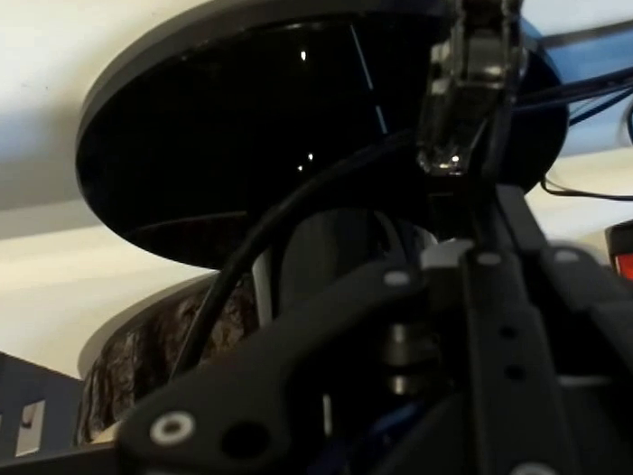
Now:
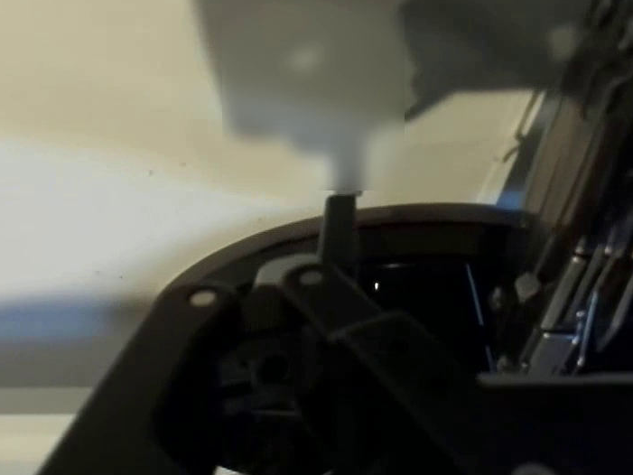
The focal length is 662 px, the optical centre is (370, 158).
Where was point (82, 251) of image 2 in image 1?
[5, 65]
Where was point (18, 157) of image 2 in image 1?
out of view
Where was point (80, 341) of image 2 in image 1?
[27, 158]
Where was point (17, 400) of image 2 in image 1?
out of view
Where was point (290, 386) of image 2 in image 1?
on the gripper
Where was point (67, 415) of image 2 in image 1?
[34, 236]
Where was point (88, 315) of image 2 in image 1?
[26, 130]
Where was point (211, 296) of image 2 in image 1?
on the gripper
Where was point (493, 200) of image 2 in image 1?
out of view
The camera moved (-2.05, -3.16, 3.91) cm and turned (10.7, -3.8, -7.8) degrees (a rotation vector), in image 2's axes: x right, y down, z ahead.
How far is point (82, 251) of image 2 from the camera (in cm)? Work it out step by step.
Match in image 1: (5, 65)
Lens distortion: small
Without the rotation = (5, 65) rotated by (-10.7, 3.8, 7.8) degrees = (72, 146)
Parallax in y = 146 − 251 = -105 px
Pixels from centre = 146 − 158 = -12 px
Depth = (focal length × move down − pixels from centre × move ahead) / parallax = (662 × (-3.16) − (-12) × 3.91) / (-105) = (-2091.92 − (-46.92)) / (-105) = -2045 / (-105) = 19.5 cm
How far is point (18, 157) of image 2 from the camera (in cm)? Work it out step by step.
Match in image 1: out of view, so can't triangulate
Depth by eye ≈ 16.7 cm
